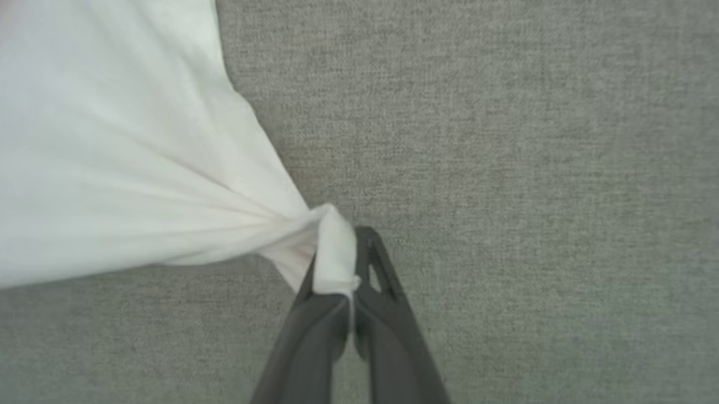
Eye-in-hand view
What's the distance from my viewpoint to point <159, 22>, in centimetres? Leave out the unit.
12
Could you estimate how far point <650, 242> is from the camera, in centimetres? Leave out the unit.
13
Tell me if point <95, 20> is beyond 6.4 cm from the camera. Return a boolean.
True
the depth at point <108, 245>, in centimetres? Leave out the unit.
12
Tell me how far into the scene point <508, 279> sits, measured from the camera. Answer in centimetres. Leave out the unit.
13
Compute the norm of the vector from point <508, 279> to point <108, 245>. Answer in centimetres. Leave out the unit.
12
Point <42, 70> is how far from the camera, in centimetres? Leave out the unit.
11
